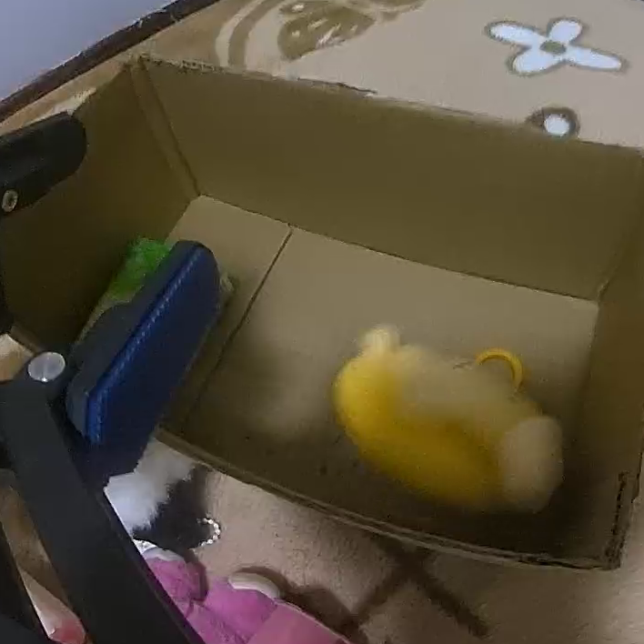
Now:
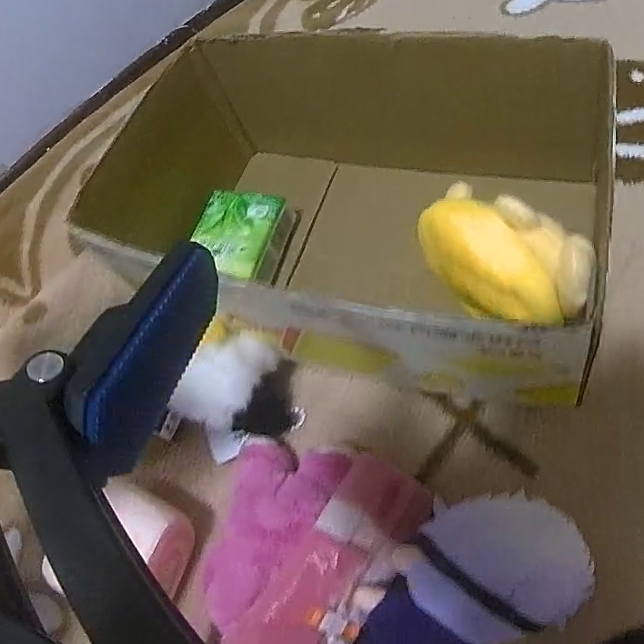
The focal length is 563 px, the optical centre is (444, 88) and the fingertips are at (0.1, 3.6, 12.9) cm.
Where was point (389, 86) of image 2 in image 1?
[372, 160]
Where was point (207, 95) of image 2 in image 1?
[148, 123]
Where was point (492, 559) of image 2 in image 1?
out of view
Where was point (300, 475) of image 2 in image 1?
[209, 608]
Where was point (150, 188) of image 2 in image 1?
[71, 219]
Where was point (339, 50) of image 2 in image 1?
[311, 105]
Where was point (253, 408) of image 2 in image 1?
[157, 526]
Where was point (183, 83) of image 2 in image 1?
[120, 104]
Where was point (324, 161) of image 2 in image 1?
[277, 222]
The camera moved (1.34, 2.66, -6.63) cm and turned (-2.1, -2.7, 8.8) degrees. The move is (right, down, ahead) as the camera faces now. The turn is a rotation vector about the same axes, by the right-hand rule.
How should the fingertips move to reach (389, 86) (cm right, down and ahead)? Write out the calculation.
In image 1: (372, 160)
Lens distortion: small
With the camera's turn undone = (372, 160) rotated by (2.1, 2.7, -8.8) degrees = (409, 147)
Disparity in y = 147 - 86 = 61 px
Pixels from centre = 147 - 88 = 59 px
Depth = (focal length * move down - pixels from centre * move ahead) / disparity = (563 * 2.66 - 59 * (-6.63)) / 61 = (1497.58 - (-391.17)) / 61 = 1888.75 / 61 = 31.0 cm
Right of the camera = (x - centre x) * depth / focal length = (389 - 444) * 31.0 / 563 = -3.0 cm
Down from the camera = (y - centre y) * depth / focal length = (86 - 88) * 31.0 / 563 = -0.1 cm
Offset = (right, down, depth) - fingertips = (-3.0, -0.1, 31.0) - (0.1, 3.6, 12.9) = (-3.1, -3.7, 18.1) cm
Would closing now pinch that exact spot? no
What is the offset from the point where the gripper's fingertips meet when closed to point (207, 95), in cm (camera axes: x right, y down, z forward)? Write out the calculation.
In image 1: (148, 123)
Lens distortion: too large to triangulate
Estimated depth ≈ 33.5 cm
Right of the camera ≈ -15.0 cm
Down from the camera ≈ 0.5 cm
Offset = (right, down, depth) - fingertips = (-15.0, 0.5, 33.5) - (0.1, 3.6, 12.9) = (-15.1, -3.1, 20.6) cm
Would closing now pinch that exact spot? no
